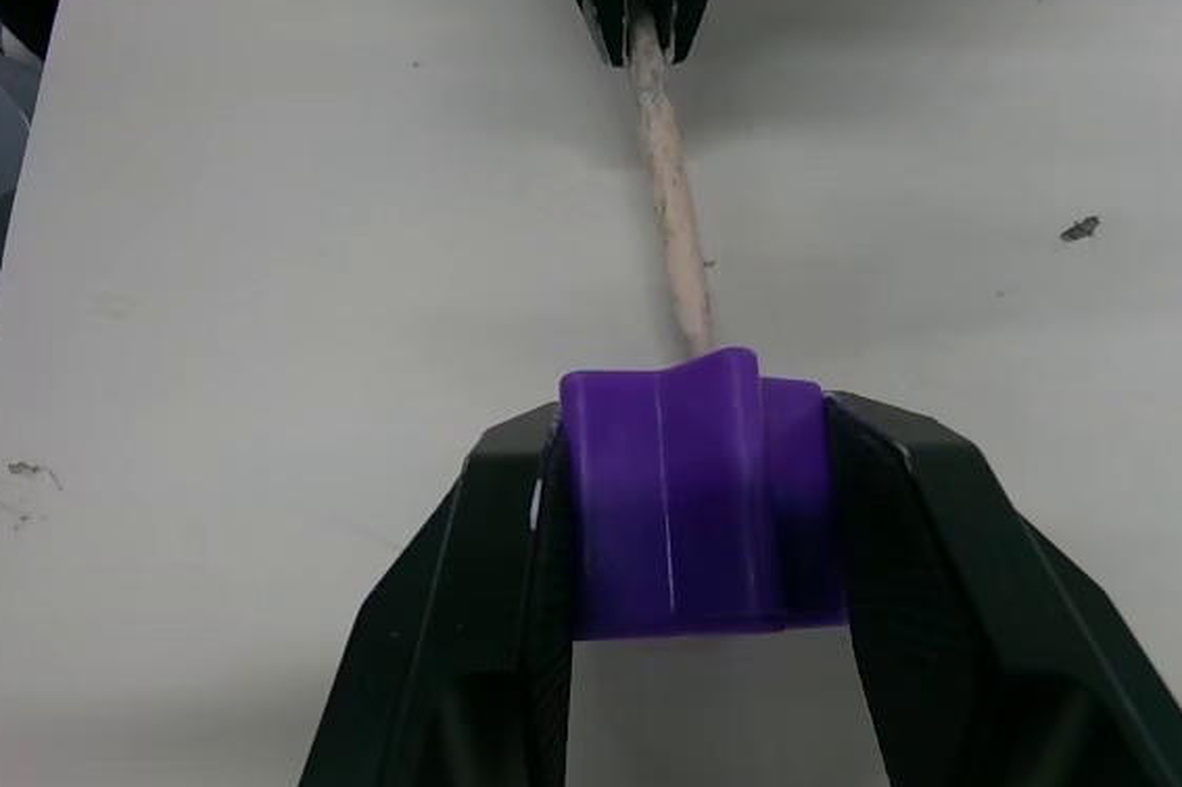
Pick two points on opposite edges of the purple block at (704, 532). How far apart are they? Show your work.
Real span ≈ 2.8 cm
Edge pixels: (691, 361), (712, 634)
Span in pixels = √((712 − 691)² + (634 − 361)²) = 274 px
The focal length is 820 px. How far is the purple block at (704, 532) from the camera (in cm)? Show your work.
Depth = focal length × real span / span in pixels = 820 × 2.8 / 274 = 8.4 cm
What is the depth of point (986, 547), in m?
0.07
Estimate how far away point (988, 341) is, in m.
0.12
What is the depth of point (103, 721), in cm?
9.8
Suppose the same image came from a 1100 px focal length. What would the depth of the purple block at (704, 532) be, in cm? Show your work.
Depth = focal length × real span / span in pixels = 1100 × 2.8 / 274 = 11.2 cm
